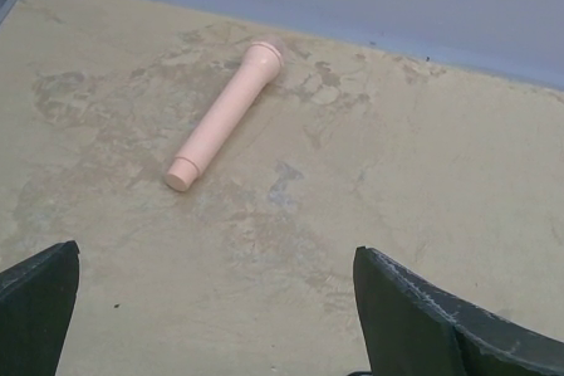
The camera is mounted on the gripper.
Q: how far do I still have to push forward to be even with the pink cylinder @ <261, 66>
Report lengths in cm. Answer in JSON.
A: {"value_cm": 37.6}
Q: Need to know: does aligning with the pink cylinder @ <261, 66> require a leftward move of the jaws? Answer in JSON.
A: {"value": false}
